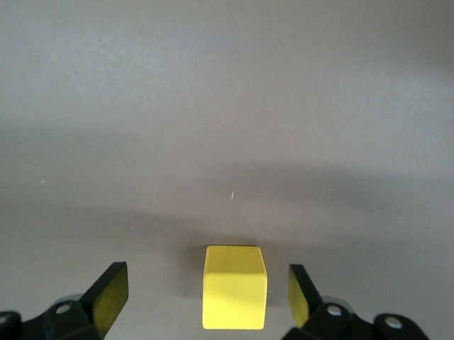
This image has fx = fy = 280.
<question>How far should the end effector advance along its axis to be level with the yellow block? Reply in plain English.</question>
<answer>Close to 42 millimetres.</answer>
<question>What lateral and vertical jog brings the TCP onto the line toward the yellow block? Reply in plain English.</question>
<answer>The offset is 15 millimetres to the right and 35 millimetres down.</answer>
